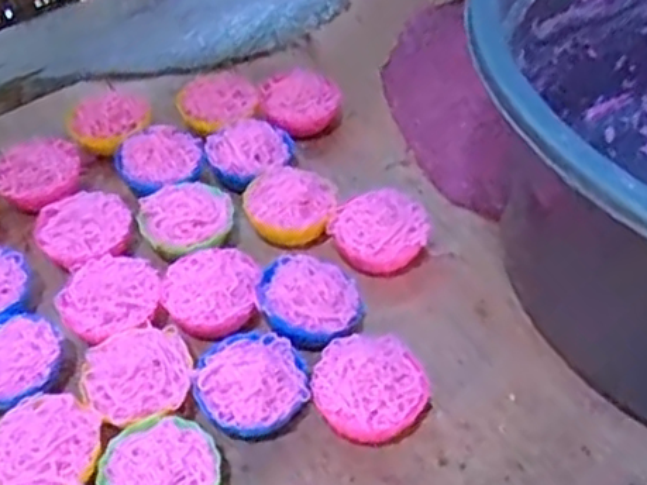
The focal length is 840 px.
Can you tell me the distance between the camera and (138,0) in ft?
2.64

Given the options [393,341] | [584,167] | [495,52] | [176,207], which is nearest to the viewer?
[584,167]

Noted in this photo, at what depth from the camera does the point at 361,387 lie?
448 millimetres

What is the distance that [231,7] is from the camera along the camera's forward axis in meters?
0.76

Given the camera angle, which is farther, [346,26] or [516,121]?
[346,26]

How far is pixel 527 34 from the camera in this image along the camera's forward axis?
54.0cm

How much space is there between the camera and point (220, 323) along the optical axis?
49.1cm

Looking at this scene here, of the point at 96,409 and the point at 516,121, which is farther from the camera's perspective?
the point at 96,409

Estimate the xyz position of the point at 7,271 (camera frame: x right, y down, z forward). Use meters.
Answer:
(-0.197, 0.018, 0.515)

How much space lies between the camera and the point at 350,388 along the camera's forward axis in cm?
44.7

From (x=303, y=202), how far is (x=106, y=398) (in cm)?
17.9

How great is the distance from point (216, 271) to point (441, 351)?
5.61 inches

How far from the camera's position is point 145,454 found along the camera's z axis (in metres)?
0.42

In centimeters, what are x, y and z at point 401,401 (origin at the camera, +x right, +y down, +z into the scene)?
(4.1, 8.4, 44.8)

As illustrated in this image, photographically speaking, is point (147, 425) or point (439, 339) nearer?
point (147, 425)

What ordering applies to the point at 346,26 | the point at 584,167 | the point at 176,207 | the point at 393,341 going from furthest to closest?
the point at 346,26, the point at 176,207, the point at 393,341, the point at 584,167

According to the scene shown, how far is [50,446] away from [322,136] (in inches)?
12.77

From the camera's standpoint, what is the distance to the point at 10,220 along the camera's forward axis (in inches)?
22.78

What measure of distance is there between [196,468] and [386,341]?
0.412ft

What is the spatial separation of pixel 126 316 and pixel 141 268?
0.114 ft

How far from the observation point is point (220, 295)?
49.2 cm

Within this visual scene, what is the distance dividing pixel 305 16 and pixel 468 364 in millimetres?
374

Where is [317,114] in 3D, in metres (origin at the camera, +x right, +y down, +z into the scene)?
(-0.004, -0.093, 0.616)
